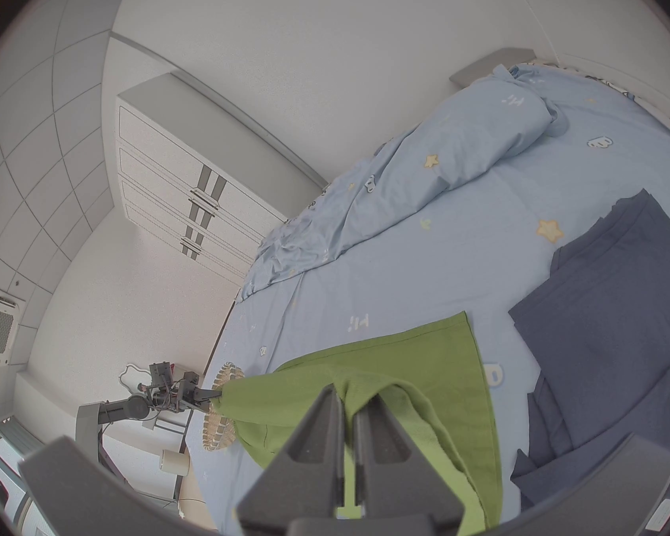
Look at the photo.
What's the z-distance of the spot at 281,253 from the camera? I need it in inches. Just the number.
32.8
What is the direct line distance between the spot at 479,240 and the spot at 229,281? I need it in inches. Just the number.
103.6
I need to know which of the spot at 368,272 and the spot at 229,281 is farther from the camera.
spot at 229,281
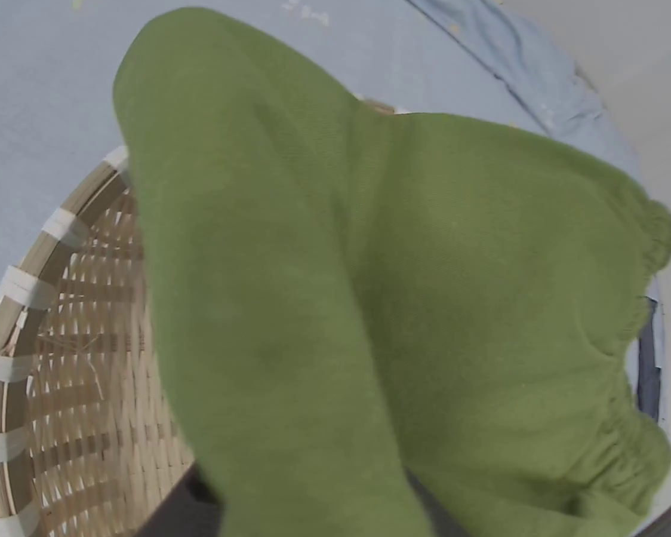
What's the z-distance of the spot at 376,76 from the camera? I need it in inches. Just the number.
10.3
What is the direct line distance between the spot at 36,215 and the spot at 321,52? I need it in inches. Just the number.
9.9
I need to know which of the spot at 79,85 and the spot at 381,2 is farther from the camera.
spot at 381,2
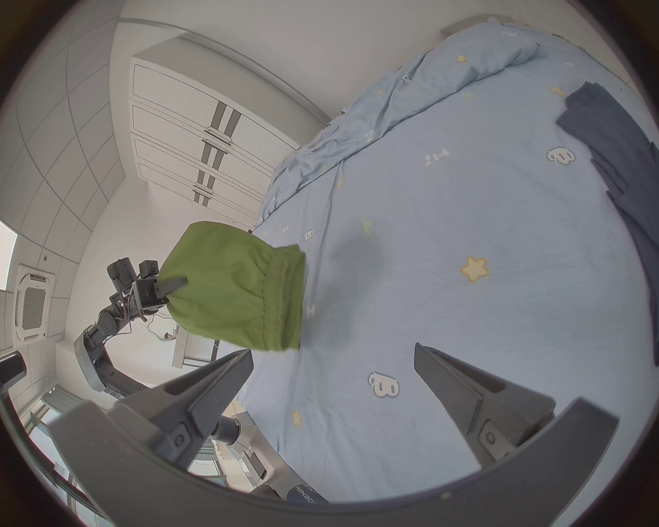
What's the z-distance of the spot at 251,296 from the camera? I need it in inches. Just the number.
11.0
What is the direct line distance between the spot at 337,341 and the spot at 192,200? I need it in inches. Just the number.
97.9
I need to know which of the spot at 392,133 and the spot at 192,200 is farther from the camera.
spot at 192,200
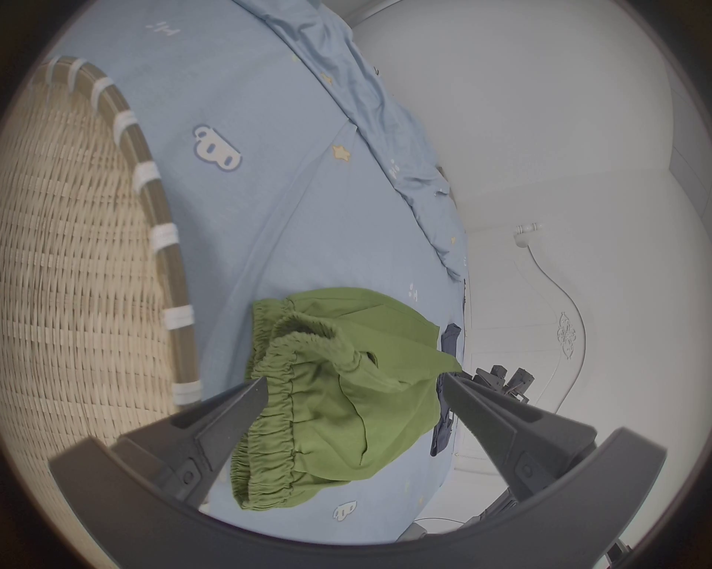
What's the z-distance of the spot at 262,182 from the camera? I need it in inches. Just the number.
6.2
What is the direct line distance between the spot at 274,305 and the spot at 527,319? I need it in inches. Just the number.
45.4
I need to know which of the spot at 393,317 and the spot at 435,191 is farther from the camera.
spot at 435,191
